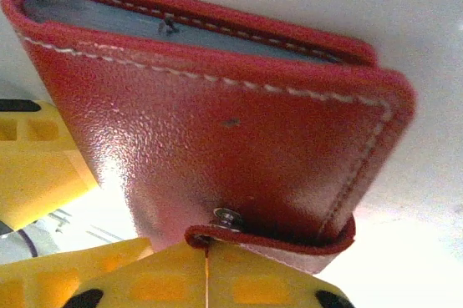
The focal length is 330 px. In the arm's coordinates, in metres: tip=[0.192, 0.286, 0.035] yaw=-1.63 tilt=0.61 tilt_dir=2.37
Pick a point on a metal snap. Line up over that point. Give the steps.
Metal snap: pixel (224, 216)
Spot straight below the gripper: (240, 184)
Offset right in the image ≈ 0.001 m
Offset up in the image ≈ 0.014 m (as if seen from straight overhead; perspective puts the point's pixel below the landing spot)
Image right, in the arm's axes = (cos(yaw), sin(yaw)) = (cos(-1.63), sin(-1.63)) = (-0.059, -0.998)
Image up, in the arm's axes = (-sin(yaw), cos(yaw)) = (0.998, -0.059)
Move = offset right × image right + offset up × image up = 0.001 × (-0.059, -0.998) + 0.014 × (0.998, -0.059) = (0.014, -0.002) m
Goal = tip + move = (0.192, 0.286) + (0.014, -0.002) = (0.206, 0.284) m
Distance to move = √(0.014² + (-0.002)²) = 0.014 m
Already lined up (within 0.02 m)? 0.014 < 0.02, so yes
